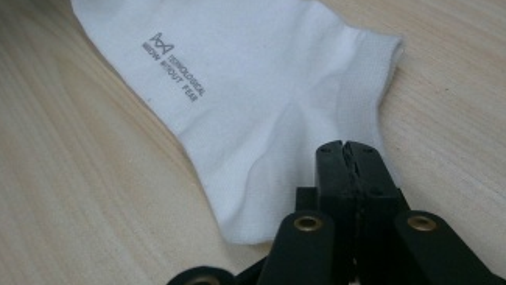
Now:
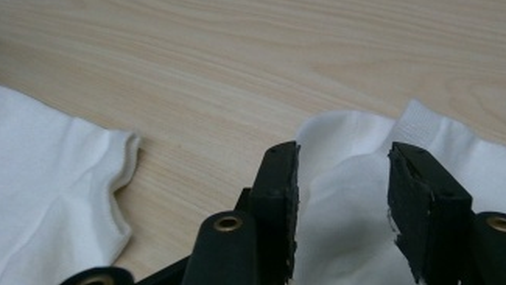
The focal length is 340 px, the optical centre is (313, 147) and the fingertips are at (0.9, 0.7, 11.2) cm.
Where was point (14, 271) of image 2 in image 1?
[262, 189]
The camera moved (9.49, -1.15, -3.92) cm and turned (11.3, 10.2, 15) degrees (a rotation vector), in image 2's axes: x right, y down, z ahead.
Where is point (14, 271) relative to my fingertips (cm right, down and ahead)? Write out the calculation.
Match in image 1: (262, 189)
Lens distortion: small
Without the rotation = (262, 189) rotated by (-11.3, -10.2, -15) degrees = (217, 284)
Parallax in x = 217 - 14 = 203 px
Pixels from centre = 217 - 313 = -96 px
Depth = (focal length * move right - pixels from centre * move ahead) / parallax = (340 * 9.49 - (-96) * (-3.92)) / 203 = (3226.6 - 376.32) / 203 = 2850.28 / 203 = 14.0 cm
Right of the camera = (x - centre x) * depth / focal length = (14 - 313) * 14.0 / 340 = -12.3 cm
Down from the camera = (y - centre y) * depth / focal length = (271 - 147) * 14.0 / 340 = 5.1 cm
From the fingertips = (right, down, depth) - fingertips = (-12.3, 5.1, 14.0) - (0.9, 0.7, 11.2) = (-13.2, 4.4, 2.8) cm
Between the fingers? no
